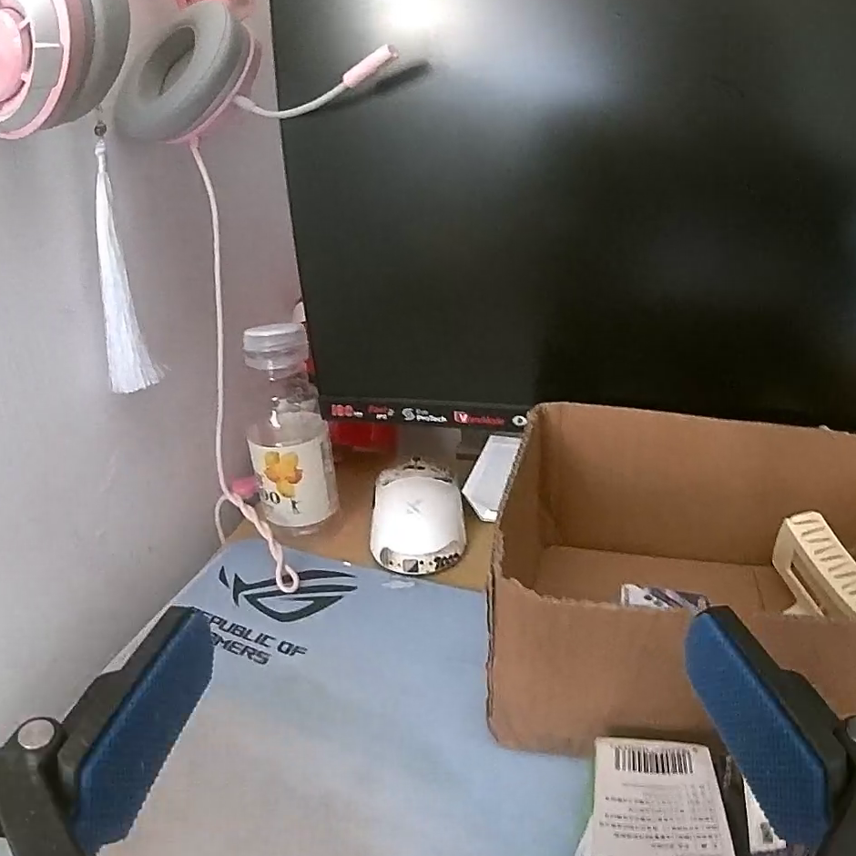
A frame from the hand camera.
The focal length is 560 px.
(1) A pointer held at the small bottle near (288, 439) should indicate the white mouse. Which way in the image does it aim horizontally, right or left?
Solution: Right
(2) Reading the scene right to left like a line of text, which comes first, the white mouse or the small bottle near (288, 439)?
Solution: The white mouse
